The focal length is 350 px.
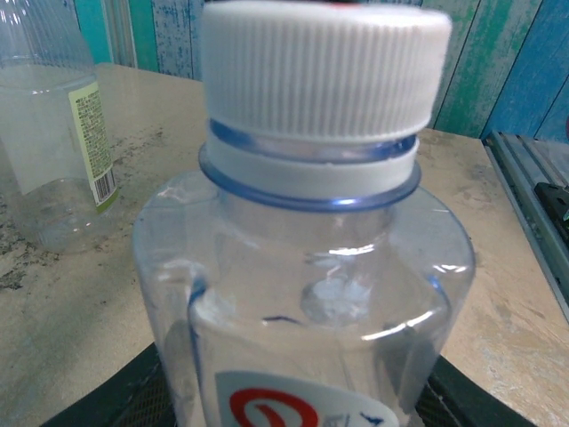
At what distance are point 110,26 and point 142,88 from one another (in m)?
0.214

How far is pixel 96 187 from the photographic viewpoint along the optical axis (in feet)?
0.788

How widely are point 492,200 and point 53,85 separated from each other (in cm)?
42.3

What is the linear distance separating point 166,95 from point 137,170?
0.804ft

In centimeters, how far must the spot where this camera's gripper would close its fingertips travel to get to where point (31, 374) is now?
16.8

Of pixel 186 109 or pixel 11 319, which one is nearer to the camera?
pixel 11 319

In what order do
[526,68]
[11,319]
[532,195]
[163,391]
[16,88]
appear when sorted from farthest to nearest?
[526,68]
[532,195]
[11,319]
[16,88]
[163,391]

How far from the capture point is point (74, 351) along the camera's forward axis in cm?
19.4

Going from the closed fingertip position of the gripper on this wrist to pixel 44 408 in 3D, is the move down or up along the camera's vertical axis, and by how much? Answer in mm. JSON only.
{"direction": "down", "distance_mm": 63}

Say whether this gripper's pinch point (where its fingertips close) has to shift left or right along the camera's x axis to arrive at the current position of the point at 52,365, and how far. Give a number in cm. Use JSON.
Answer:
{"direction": "left", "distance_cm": 12.7}

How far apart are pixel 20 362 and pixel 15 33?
173 mm

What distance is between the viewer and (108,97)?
0.522 m

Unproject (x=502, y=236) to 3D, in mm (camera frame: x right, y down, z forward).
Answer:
(212, 22, 337)

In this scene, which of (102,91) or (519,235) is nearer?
(519,235)

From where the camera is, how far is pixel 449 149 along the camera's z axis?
50.5cm

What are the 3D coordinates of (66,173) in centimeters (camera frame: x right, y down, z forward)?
(-14.2, -2.6, 22.2)

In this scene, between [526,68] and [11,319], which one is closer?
[11,319]

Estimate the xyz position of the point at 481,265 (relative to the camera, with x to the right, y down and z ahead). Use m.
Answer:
(0.168, 0.044, 0.296)

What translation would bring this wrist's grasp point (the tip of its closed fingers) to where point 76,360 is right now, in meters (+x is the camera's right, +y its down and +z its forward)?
(-0.116, 0.048, 0.094)

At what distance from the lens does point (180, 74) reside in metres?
0.720

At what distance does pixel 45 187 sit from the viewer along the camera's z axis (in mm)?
221

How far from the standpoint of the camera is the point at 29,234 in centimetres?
24.5

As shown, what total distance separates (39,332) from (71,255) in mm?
66

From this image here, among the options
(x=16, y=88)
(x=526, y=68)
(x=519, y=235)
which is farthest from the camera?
(x=526, y=68)

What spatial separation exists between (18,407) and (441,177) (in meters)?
0.436

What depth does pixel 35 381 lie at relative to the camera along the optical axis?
0.179 metres

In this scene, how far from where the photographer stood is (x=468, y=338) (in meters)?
0.232
